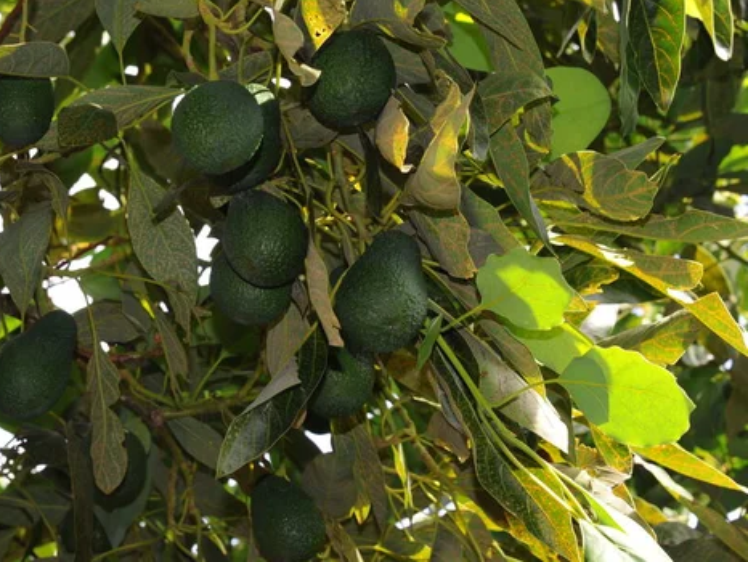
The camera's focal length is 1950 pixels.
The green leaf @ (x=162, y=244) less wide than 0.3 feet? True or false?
True
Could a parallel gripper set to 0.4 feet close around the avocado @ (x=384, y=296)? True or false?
True
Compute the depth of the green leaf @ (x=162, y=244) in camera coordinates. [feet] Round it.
The range from the camera to the green leaf @ (x=162, y=244) is 6 feet.
